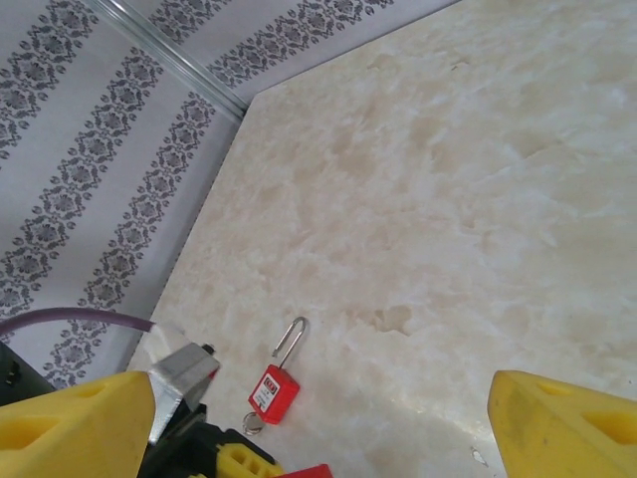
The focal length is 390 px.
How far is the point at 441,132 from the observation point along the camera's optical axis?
42.2cm

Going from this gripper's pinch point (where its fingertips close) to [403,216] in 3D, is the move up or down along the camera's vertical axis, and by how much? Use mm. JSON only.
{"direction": "up", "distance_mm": 63}

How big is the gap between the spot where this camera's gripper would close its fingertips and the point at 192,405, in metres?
0.17

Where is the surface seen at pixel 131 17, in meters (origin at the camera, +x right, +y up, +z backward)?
(-0.356, 0.430, -0.738)

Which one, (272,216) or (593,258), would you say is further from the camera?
(272,216)

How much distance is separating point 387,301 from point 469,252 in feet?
0.29

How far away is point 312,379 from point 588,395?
0.34 metres

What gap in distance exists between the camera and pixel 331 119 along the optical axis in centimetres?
58.9

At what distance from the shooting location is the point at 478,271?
1.060 feet

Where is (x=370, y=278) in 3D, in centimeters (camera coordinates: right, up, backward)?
(5.3, -3.6, -39.9)

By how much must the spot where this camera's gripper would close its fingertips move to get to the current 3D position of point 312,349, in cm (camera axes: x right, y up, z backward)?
(-0.8, -7.6, -31.7)

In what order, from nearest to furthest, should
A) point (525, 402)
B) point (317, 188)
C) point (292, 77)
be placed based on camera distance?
point (525, 402), point (317, 188), point (292, 77)

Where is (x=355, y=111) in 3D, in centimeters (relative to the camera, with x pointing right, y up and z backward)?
(5.3, 18.7, -55.5)

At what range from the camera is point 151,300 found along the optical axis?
797 mm

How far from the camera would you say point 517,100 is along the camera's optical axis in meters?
0.37

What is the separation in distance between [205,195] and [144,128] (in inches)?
7.16

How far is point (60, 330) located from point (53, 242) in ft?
0.51

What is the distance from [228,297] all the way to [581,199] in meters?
0.44

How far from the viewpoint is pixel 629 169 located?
0.28 metres

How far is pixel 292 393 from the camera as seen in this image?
39.2 cm

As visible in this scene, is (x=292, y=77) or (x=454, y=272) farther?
(x=292, y=77)

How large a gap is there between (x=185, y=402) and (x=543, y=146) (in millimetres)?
338

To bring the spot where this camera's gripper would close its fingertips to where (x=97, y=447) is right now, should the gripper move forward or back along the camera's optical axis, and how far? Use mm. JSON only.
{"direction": "back", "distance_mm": 24}

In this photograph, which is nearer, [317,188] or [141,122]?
[317,188]

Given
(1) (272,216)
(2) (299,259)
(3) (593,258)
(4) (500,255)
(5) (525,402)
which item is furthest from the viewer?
(1) (272,216)

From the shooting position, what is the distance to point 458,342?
30.9 centimetres

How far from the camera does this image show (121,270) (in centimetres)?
75.7
